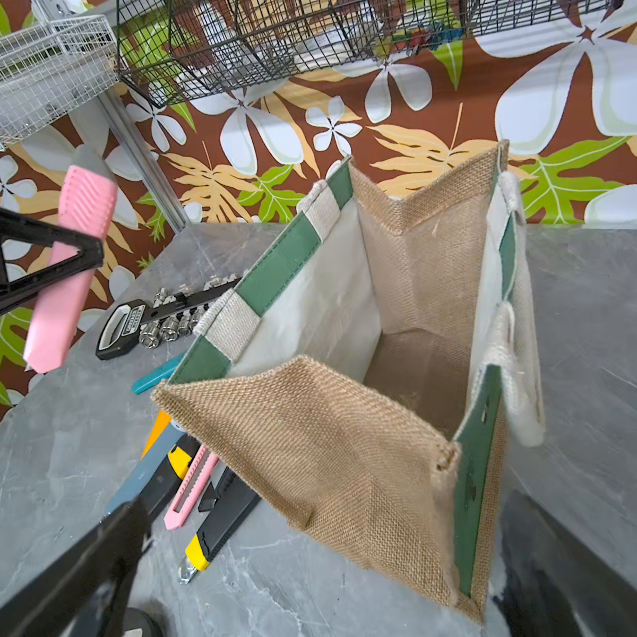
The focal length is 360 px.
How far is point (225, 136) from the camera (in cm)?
70.7
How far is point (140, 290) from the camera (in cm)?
75.7
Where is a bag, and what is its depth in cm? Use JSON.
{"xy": [319, 375], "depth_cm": 18.8}
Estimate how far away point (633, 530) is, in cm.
28.8
